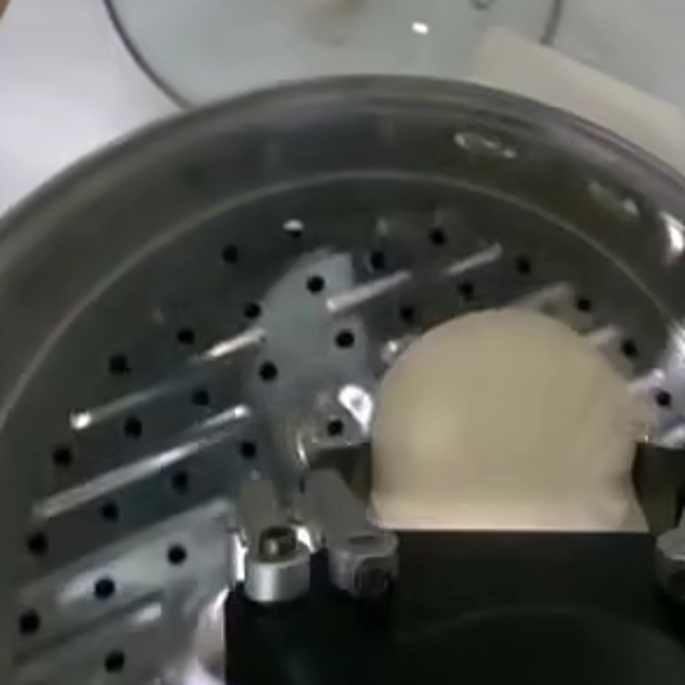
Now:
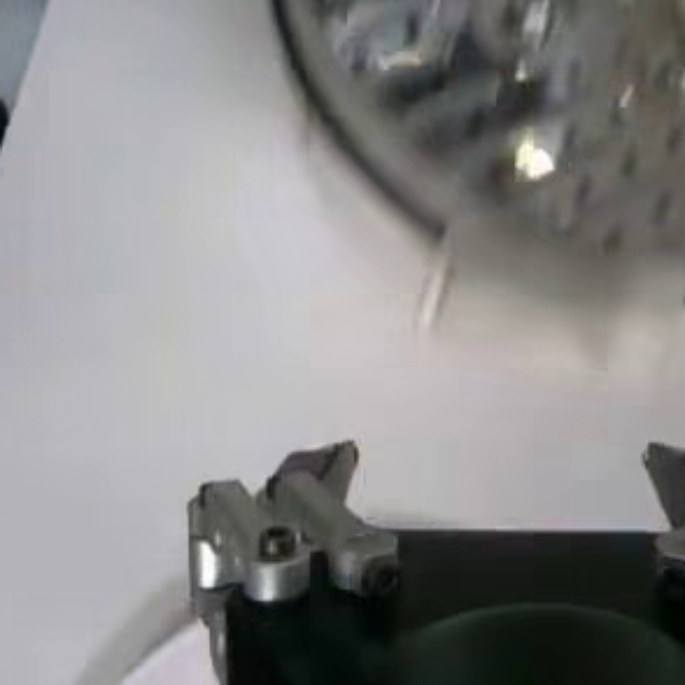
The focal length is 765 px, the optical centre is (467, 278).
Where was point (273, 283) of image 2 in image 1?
out of view
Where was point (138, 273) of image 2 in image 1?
out of view
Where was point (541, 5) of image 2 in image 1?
hidden
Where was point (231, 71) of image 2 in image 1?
hidden
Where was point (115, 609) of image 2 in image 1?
out of view
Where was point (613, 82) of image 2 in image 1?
out of view
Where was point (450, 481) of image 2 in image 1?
out of view
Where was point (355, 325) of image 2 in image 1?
out of view
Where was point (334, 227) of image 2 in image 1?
hidden
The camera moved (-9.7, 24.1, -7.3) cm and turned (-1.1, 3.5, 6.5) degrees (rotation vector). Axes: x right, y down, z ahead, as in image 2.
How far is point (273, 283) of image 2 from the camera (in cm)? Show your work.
In image 1: out of view, so can't triangulate
Depth by eye ≈ 43.6 cm
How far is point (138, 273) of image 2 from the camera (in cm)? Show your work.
In image 1: out of view, so can't triangulate
Depth by eye ≈ 42.5 cm
